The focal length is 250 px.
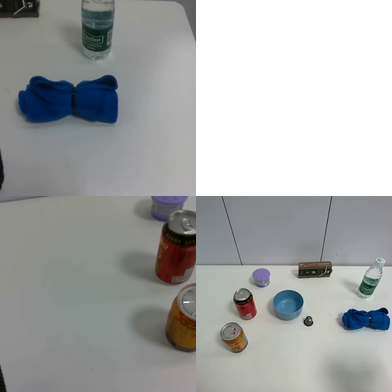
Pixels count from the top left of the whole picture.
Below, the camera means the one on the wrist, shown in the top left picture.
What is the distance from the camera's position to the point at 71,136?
412 mm

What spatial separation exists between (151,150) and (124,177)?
0.218 ft

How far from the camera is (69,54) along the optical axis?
527mm

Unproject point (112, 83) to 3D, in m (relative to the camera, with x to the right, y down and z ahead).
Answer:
(0.025, -0.025, 0.419)

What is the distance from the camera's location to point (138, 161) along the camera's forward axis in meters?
0.393

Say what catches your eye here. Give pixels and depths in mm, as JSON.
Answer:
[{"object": "rolled blue cloth", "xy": [70, 99], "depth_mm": 398}]

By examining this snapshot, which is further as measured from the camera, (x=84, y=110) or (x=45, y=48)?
(x=45, y=48)

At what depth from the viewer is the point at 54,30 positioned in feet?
1.867

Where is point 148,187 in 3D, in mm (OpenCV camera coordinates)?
(75, 133, 369)

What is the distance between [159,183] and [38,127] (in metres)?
0.212

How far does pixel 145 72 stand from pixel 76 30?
192 millimetres

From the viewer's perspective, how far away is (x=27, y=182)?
0.364 meters

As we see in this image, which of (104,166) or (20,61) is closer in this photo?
(104,166)

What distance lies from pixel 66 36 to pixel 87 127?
0.240 m

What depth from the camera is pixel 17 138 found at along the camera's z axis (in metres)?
0.405

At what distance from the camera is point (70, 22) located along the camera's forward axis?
23.21 inches

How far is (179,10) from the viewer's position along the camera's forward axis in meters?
0.645
